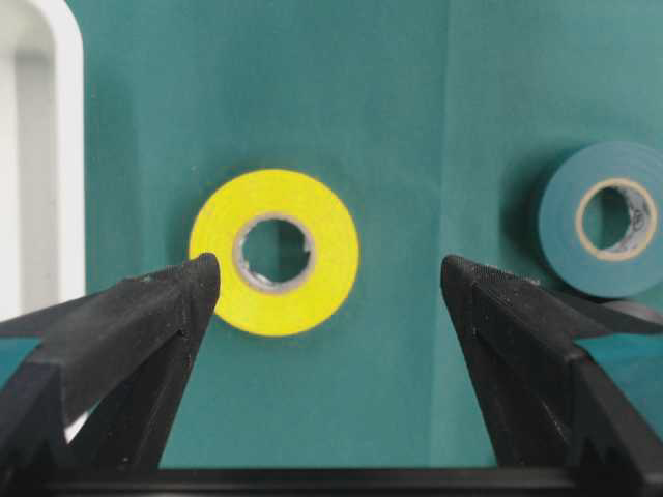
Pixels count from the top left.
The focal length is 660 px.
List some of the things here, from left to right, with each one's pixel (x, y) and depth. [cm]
1. white plastic tray: [42, 233]; 30.7 cm
2. yellow tape roll: [249, 302]; 29.6 cm
3. blue tape roll: [634, 264]; 30.0 cm

